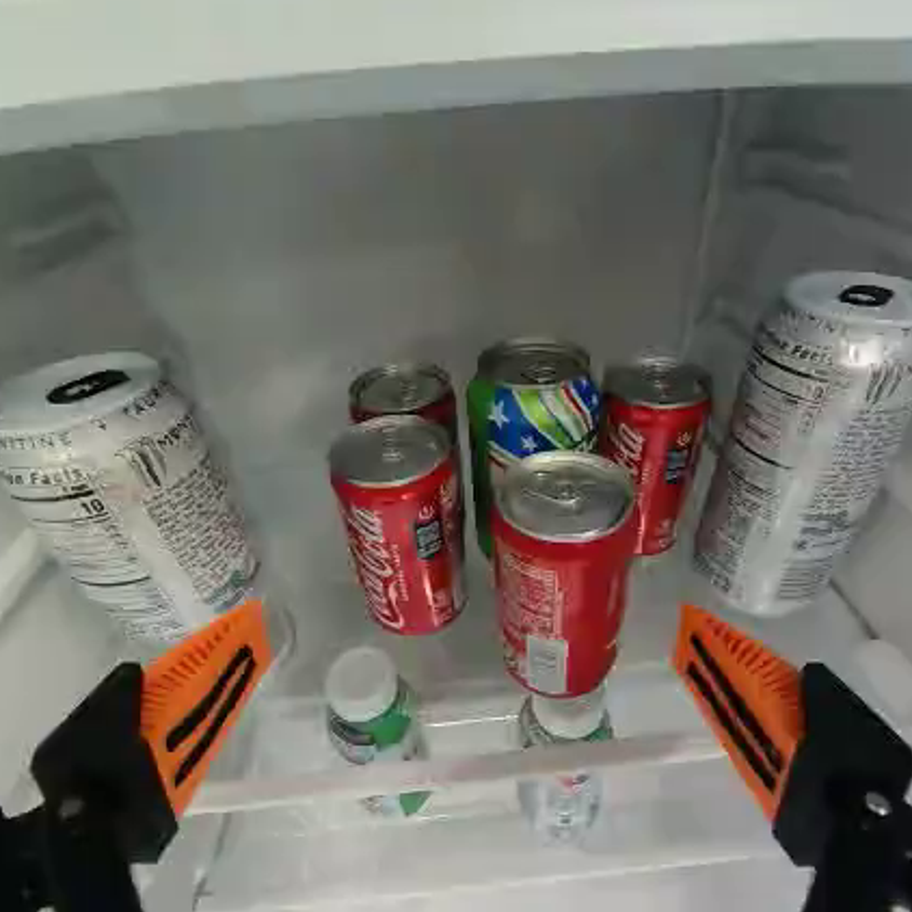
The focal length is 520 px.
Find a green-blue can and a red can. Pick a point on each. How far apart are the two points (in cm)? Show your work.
Green-blue can: pixel (534, 416), depth: about 23.3 cm
Red can: pixel (651, 452), depth: about 26.1 cm
Offset across the image: about 6.4 cm
Depth offset = 26.1 - 23.3 = 2.8 cm
Straight-line distance = sqrt(offset across the image^2 + depth offset^2) = sqrt(6.4^2 + 2.8^2) = 7.0 cm
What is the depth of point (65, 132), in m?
0.085
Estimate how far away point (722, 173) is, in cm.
32.9
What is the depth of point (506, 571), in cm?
20.4
